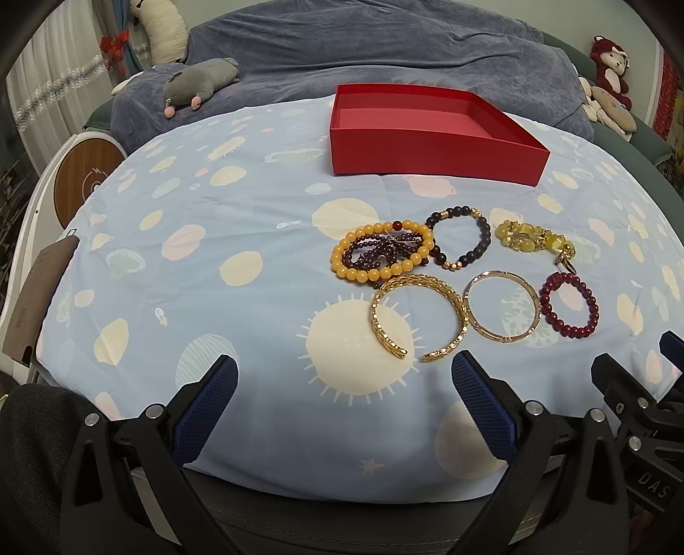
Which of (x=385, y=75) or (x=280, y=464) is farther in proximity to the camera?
(x=385, y=75)

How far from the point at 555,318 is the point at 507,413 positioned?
121 millimetres

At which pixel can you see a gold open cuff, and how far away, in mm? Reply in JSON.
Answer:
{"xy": [417, 280], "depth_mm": 165}

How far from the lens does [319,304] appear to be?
0.162m

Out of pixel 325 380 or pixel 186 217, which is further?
pixel 186 217

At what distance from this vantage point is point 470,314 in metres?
0.148

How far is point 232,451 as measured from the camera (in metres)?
0.108

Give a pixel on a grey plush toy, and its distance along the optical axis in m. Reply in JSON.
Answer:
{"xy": [201, 83], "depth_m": 0.733}

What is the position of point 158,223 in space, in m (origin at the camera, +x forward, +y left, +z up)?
(0.231, 0.200, 0.058)

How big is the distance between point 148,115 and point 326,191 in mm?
1137

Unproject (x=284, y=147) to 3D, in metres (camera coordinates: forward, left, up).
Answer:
(0.303, 0.075, 0.168)

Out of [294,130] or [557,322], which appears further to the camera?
[294,130]

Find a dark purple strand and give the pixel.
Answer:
[376,252]

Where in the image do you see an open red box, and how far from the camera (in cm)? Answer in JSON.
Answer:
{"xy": [428, 154], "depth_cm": 22.3}

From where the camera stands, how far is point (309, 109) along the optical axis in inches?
15.74

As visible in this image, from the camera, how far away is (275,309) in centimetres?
16.1

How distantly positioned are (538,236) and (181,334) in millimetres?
287

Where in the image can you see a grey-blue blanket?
[364,47]

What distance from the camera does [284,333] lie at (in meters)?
0.151

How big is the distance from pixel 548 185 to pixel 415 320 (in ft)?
0.876

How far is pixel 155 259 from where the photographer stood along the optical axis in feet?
0.652

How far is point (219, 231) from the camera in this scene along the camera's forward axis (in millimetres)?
212
